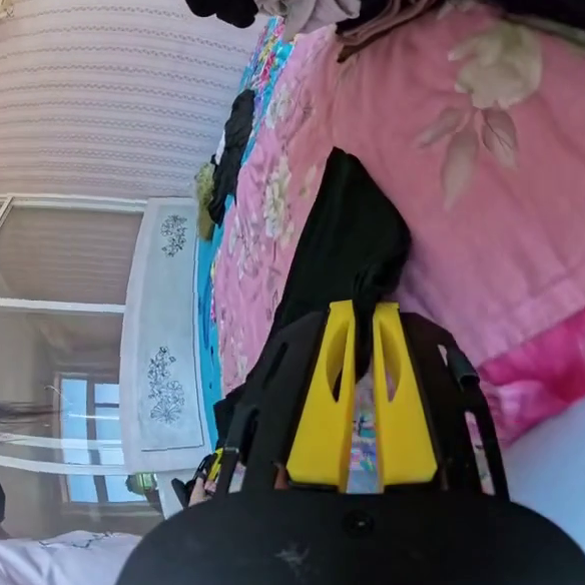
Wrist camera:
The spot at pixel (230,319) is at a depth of 37 in.
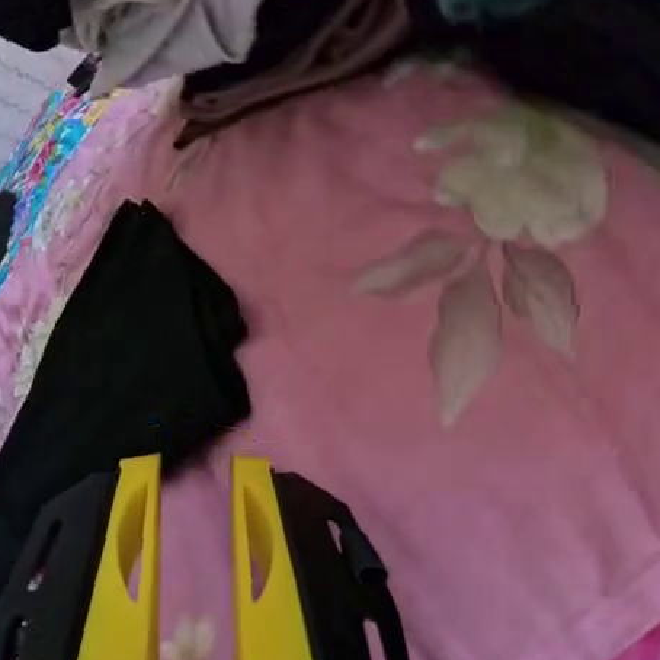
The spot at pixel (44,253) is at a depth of 20 in.
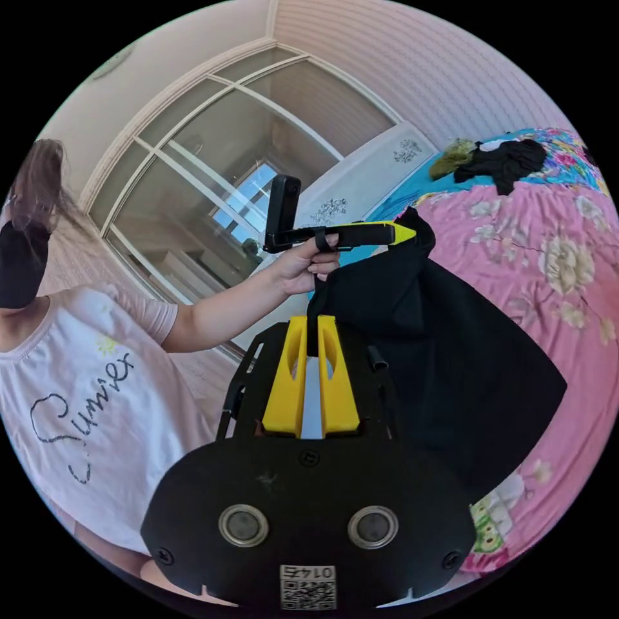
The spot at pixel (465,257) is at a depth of 16 in.
